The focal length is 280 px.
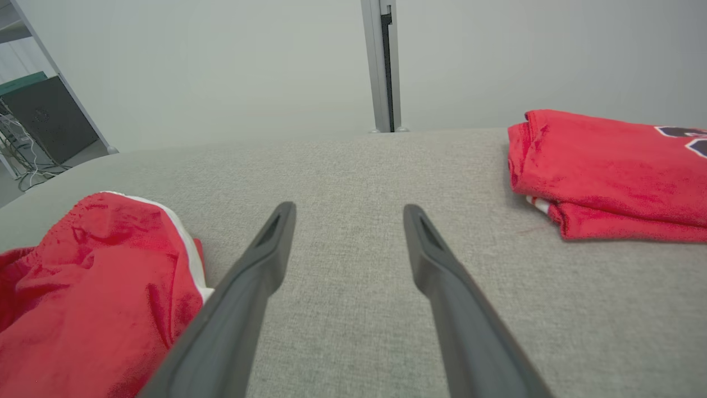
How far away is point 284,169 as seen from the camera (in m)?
0.33

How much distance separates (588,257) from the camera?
0.17 meters

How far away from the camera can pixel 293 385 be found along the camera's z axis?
144 mm

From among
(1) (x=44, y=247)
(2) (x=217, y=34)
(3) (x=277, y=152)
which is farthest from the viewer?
(2) (x=217, y=34)

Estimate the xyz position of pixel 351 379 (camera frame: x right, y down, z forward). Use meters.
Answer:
(-0.001, 0.094, 0.142)

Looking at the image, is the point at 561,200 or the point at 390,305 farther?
the point at 561,200

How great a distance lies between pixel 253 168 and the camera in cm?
34.1

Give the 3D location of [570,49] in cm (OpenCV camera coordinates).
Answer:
(40.8, -28.2, 49.6)

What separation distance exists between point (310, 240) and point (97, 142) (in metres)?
2.27

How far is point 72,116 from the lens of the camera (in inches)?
64.23

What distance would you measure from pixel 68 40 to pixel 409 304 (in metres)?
1.12

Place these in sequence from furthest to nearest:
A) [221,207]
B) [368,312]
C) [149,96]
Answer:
1. [149,96]
2. [221,207]
3. [368,312]

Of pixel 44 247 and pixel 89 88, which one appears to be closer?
pixel 44 247

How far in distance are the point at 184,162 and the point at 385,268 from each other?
0.37 meters

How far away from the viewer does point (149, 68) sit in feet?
2.35

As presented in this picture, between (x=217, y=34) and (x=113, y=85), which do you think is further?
(x=113, y=85)

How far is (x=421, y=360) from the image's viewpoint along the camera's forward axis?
14.4cm

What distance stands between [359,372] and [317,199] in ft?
0.51

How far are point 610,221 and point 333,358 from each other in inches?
8.00

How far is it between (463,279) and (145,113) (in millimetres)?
1041

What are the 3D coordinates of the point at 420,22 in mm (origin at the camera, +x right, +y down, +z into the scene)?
(131, -347, 527)

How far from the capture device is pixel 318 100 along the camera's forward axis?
26.35 inches

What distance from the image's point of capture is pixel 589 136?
0.816ft
